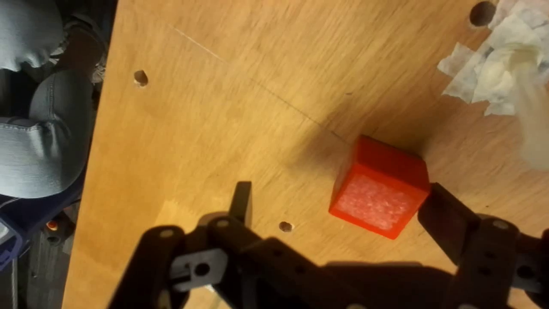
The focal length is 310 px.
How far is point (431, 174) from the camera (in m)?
0.169
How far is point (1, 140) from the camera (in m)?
0.521
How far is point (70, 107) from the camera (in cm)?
61.7
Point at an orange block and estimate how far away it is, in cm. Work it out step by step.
Location: (382, 186)
Endpoints: (365, 228), (398, 148)
Apparent span = √((398 − 365)² + (228 − 148)²) = 87 px
Real span ≈ 4.4 cm
Depth = focal length × real span ÷ apparent span = 310 × 4.4 ÷ 87 = 15.7 cm
